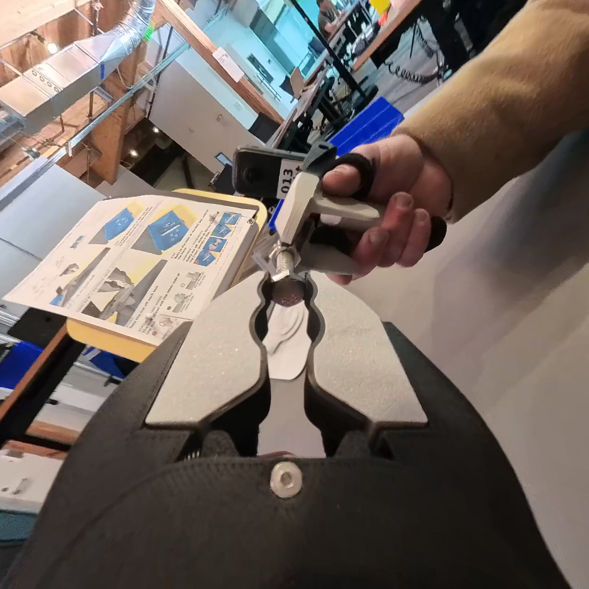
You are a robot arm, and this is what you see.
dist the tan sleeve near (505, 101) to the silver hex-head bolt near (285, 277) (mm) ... 259
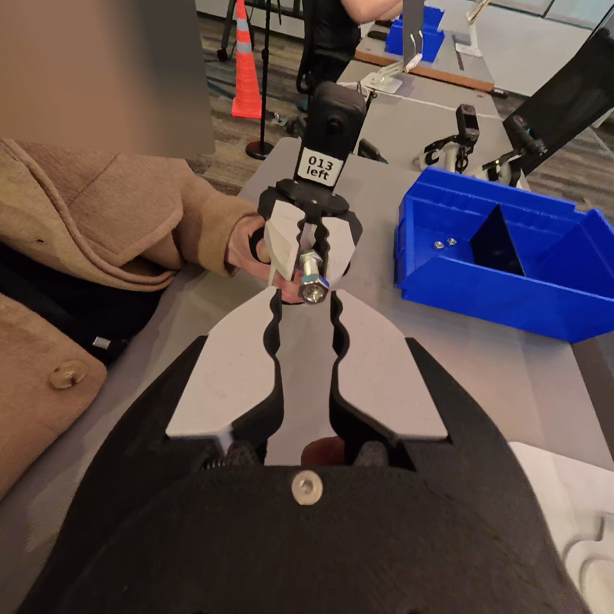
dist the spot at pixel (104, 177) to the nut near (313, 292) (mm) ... 198
